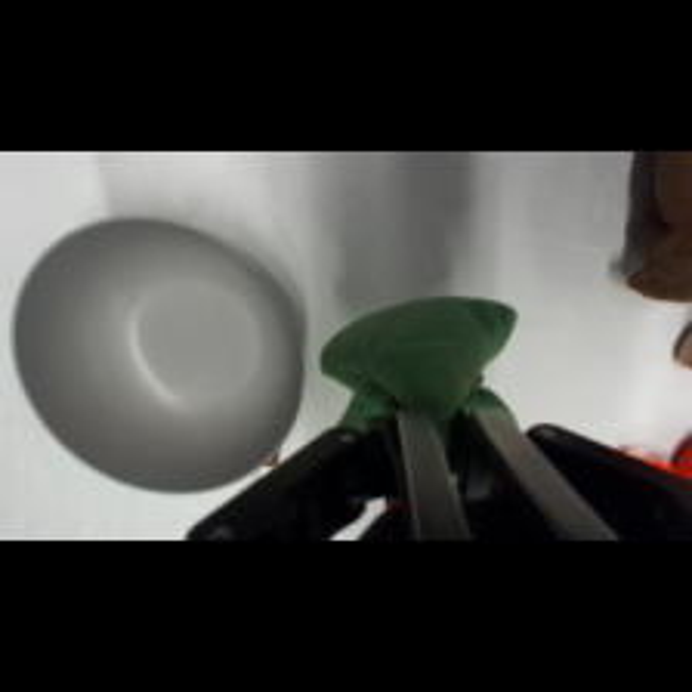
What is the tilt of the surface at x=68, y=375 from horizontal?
67 deg
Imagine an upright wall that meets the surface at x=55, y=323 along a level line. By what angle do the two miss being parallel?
23 deg
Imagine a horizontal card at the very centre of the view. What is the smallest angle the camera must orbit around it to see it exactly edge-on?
75 deg
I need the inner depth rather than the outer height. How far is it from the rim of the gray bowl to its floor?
0.058 m
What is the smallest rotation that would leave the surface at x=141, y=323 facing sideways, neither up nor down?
80 deg
